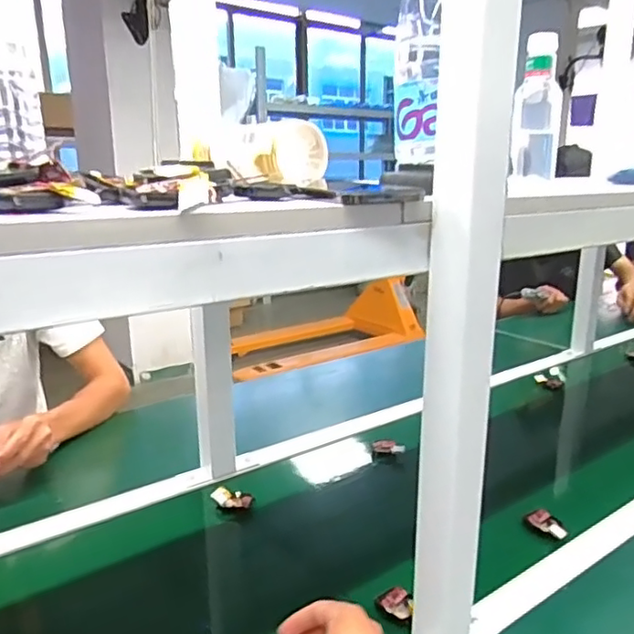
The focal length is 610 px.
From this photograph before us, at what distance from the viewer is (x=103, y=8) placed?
2364 millimetres

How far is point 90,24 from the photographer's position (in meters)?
2.473

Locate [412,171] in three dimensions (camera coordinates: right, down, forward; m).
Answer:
(0.085, -0.130, 0.548)

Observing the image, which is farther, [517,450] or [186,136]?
[517,450]

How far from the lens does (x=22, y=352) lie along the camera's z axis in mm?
1062

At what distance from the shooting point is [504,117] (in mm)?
441

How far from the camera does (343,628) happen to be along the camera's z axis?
0.463 metres

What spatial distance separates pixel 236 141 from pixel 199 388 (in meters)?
0.349

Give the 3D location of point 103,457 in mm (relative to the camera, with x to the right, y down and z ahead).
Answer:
(-342, 225, 990)

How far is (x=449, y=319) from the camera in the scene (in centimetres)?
47.4

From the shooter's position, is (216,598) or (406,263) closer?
(406,263)

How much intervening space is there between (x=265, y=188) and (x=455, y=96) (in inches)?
5.91

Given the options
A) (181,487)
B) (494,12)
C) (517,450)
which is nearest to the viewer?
(494,12)

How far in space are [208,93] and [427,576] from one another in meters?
0.601

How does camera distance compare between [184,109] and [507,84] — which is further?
[184,109]

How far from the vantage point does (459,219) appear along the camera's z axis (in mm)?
451

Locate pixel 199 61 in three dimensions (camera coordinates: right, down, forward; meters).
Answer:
(-0.142, -0.309, 0.760)

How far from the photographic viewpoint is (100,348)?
3.582 feet

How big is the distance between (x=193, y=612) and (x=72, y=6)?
7.917 feet

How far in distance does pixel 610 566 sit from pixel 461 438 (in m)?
0.296

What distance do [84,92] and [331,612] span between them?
2.592m

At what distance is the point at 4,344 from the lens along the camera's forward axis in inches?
40.80

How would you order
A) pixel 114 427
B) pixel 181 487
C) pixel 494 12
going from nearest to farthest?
pixel 494 12, pixel 181 487, pixel 114 427
